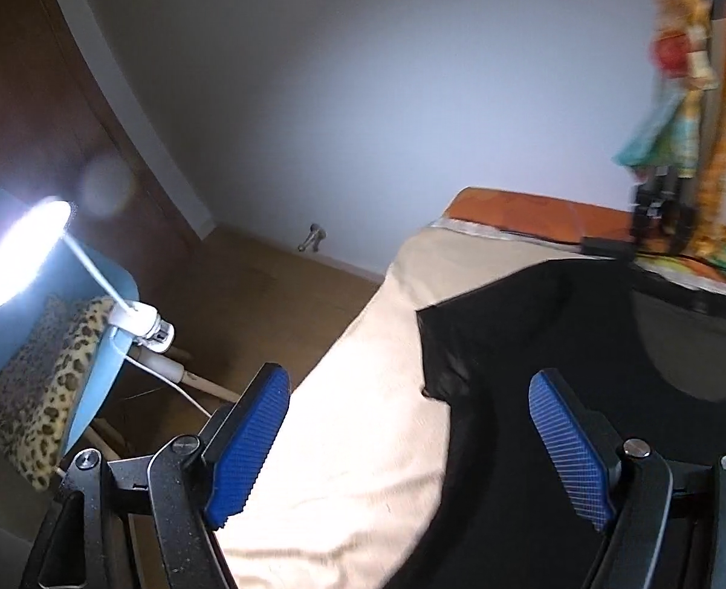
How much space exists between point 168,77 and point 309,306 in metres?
0.759

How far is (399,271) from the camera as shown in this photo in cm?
44.9

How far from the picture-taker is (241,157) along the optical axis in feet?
2.885

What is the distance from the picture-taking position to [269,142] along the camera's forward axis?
2.445 ft

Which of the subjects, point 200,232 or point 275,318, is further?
point 200,232

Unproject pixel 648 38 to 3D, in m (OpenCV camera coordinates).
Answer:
(0.244, -0.224, 0.192)

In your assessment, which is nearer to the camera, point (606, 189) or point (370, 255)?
point (606, 189)

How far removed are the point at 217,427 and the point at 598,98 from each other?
40.2cm

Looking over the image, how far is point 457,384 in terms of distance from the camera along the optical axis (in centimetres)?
32.8

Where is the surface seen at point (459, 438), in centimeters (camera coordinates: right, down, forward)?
(7.8, 12.3, 29.1)

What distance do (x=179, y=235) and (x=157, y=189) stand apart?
0.714 feet

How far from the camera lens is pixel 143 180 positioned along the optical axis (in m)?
1.206

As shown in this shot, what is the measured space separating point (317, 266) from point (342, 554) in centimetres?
92.4

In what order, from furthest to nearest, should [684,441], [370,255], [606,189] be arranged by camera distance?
[370,255] → [606,189] → [684,441]

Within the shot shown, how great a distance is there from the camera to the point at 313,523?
289mm

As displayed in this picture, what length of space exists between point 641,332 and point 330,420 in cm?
30.9

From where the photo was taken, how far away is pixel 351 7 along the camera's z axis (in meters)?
0.364

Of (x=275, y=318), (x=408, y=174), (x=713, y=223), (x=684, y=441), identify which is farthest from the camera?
(x=275, y=318)

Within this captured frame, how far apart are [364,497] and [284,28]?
2.012ft

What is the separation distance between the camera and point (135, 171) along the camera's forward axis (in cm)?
117.1

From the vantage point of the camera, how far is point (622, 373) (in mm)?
257

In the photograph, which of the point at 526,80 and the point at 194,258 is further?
the point at 194,258

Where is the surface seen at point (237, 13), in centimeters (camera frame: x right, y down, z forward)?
(-23.2, -46.8, 47.4)
